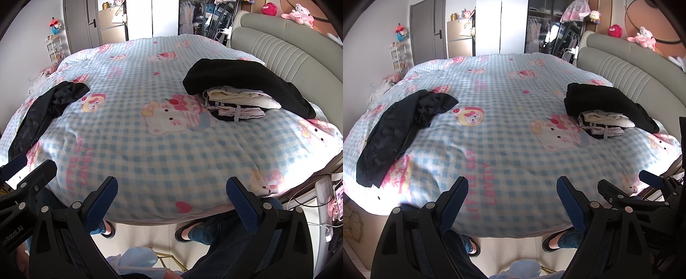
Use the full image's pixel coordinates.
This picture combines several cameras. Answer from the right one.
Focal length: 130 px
<question>Report the depth difference of the bed at (505, 150) with respect to the surface at (490, 198). Tell me briefly.</question>
<answer>Roughly 97 mm.</answer>
<question>What is the distance between the camera and the surface at (488, 178)? Tell me briefly.</question>
<answer>Estimated at 299 mm.</answer>
<question>How far is the surface at (469, 217) from where the picture was taken? Answer in a sentence.</question>
<answer>I'd estimate 241 mm.</answer>
<question>For the surface at (464, 172) and the surface at (491, 142), which is farther from the camera? Answer in a sentence.</question>
<answer>The surface at (491, 142) is further away.</answer>
<question>Is the surface at (542, 213) more remote from the camera than the surface at (591, 129)? Yes or no?</question>
<answer>no</answer>
<question>Any idea how far the surface at (469, 217) is from the bed at (505, 150)? Tell me briefly.</question>
<answer>Somewhere around 201 mm.</answer>
